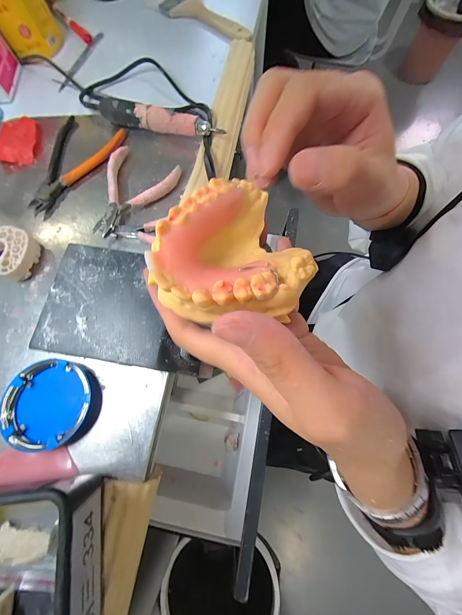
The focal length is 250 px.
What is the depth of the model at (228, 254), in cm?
11.7
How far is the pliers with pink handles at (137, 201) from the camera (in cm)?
30.0
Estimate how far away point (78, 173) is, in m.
0.31
